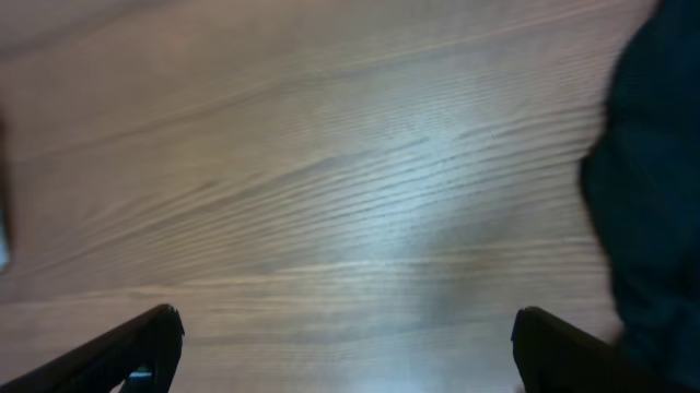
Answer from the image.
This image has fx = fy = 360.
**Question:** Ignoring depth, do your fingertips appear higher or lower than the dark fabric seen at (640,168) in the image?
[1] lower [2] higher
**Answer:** 1

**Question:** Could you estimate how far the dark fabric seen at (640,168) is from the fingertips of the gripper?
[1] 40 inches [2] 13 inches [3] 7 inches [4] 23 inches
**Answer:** 2

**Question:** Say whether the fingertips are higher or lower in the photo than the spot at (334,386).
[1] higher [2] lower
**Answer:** 1

